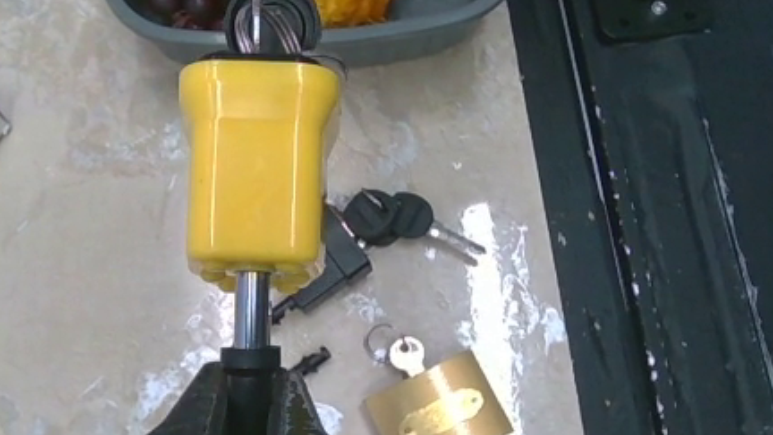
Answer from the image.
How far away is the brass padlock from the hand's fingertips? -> 9.7 inches
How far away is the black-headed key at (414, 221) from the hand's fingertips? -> 10.9 inches
